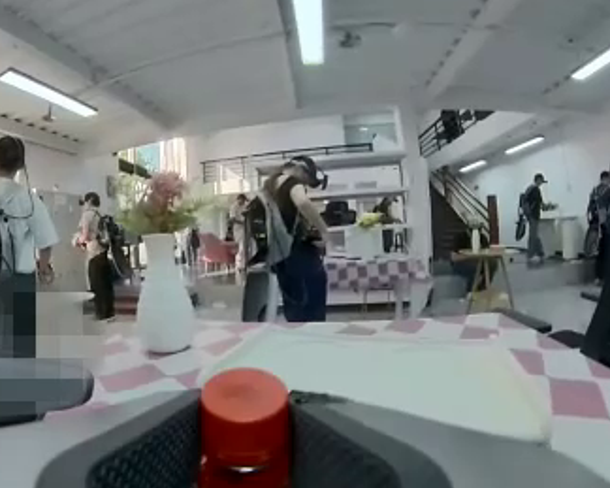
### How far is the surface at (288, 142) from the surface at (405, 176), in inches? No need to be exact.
99in

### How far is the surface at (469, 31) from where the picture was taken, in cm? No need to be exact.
236cm

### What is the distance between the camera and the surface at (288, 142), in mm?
5382mm

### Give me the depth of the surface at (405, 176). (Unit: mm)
3790mm

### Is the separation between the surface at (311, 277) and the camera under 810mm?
No

